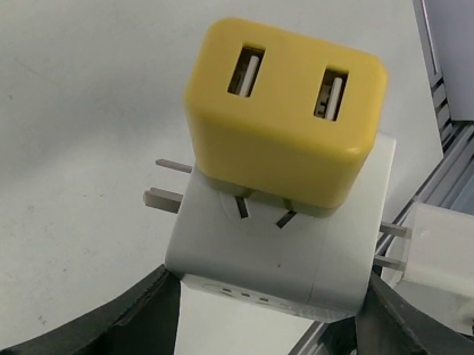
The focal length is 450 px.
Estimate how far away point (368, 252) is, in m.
0.128
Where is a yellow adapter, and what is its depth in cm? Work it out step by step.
Location: (284, 105)
Endpoints: (185, 90), (373, 142)
Apparent size = sqrt((373 - 185)**2 + (142 - 90)**2) = 195 px
Actual size ~ 4.0 cm
Depth = focal length * actual size / apparent size = 450 * 4.0 / 195 = 9.2 cm
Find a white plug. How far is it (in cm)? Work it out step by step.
Location: (262, 253)
Endpoints: (165, 263), (379, 223)
Apparent size = sqrt((379 - 165)**2 + (263 - 223)**2) = 218 px
Actual size ~ 6.3 cm
Depth = focal length * actual size / apparent size = 450 * 6.3 / 218 = 13.0 cm
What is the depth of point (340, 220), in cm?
12.9
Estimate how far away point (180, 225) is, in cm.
12.5
